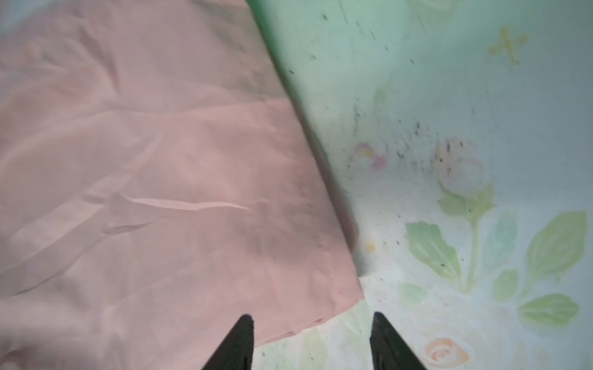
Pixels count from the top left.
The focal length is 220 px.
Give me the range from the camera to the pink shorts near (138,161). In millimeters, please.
Approximately 185 mm
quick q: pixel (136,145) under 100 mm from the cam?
Nope
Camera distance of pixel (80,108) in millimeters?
Approximately 190 mm
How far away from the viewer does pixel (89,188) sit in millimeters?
Approximately 191 mm
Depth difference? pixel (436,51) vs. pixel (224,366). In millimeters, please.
Approximately 105 mm
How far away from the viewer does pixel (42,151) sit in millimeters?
Approximately 196 mm
